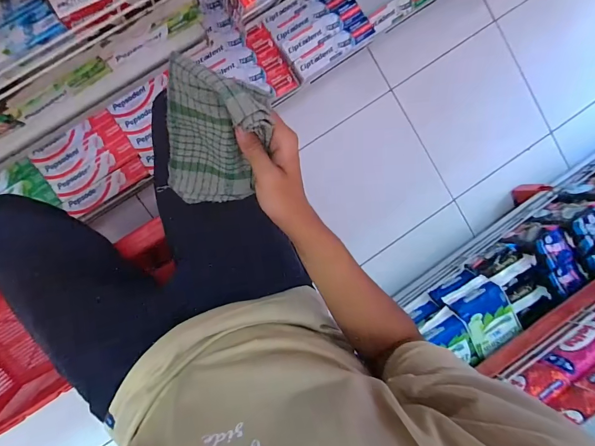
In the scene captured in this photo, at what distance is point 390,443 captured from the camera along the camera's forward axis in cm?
24.0

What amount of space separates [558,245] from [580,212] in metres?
0.093

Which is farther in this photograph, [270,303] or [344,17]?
[344,17]

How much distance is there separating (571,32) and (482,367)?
114.3 cm

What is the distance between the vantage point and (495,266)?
864 mm

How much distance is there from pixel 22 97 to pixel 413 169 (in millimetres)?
1055

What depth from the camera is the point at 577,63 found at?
120.7 cm

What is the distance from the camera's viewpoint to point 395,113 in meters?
1.113

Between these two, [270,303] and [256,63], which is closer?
[270,303]

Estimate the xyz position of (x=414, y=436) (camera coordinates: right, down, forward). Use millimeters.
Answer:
(78, 146, 239)

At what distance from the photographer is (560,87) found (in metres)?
1.247

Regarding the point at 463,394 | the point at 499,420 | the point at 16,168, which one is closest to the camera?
the point at 499,420

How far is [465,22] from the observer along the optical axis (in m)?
1.144

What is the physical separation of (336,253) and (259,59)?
62.0cm

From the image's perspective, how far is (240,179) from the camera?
1.160ft

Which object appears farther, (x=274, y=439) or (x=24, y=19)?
(x=24, y=19)

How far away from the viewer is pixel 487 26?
43.84 inches

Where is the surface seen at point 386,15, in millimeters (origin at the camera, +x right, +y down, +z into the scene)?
(213, -510, 857)

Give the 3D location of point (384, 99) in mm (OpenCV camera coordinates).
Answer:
(270, -395, 1110)

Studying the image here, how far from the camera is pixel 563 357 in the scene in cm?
68.1

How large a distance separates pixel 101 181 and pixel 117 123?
137mm

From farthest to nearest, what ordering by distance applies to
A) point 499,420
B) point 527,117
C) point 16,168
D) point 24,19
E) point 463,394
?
1. point 527,117
2. point 16,168
3. point 24,19
4. point 463,394
5. point 499,420

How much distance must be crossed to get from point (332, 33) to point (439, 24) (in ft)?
1.964
